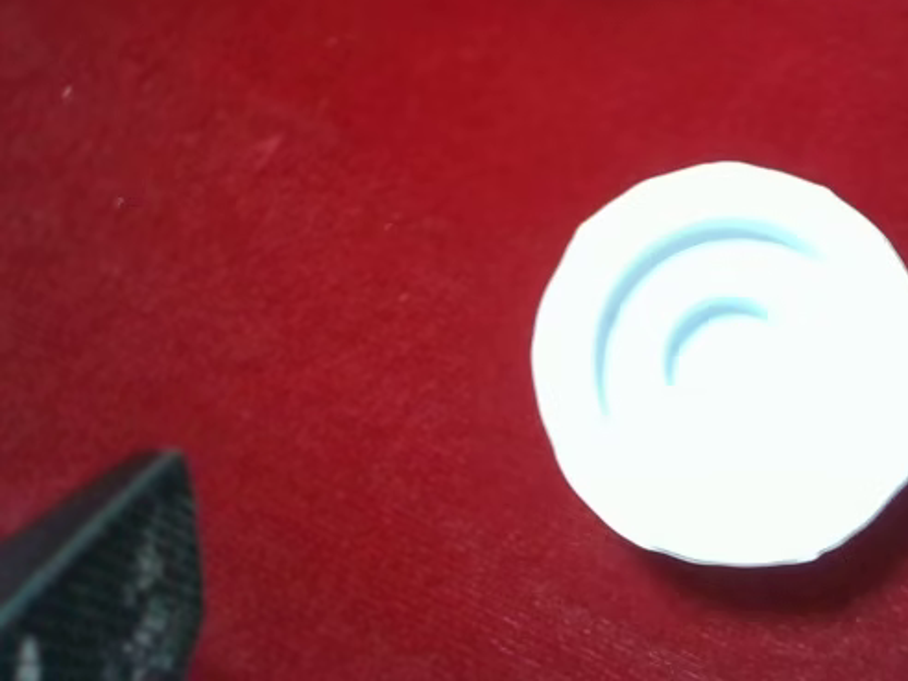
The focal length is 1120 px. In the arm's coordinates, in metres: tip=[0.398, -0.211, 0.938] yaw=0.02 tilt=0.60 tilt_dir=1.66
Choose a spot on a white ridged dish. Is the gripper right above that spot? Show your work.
White ridged dish: at (739, 360)
Going straight down, the gripper lands at: (613, 491)
Offset right in the image ≈ 0.035 m
Offset up in the image ≈ 0.034 m
Image right, in the arm's axes = (cos(yaw), sin(yaw)) = (cos(0.02), sin(0.02)) = (1.000, 0.020)
Image up, in the arm's axes = (-sin(yaw), cos(yaw)) = (-0.020, 1.000)
Move = offset right × image right + offset up × image up = 0.035 × (1.000, 0.020) + 0.034 × (-0.020, 1.000) = (0.034, 0.035) m
New position = tip + move = (0.398, -0.211) + (0.034, 0.035) = (0.432, -0.176) m
Length of the move = √(0.034² + 0.035²) = 0.049 m
Lined up (within 0.02 m)? 0.049 ≥ 0.02, so no
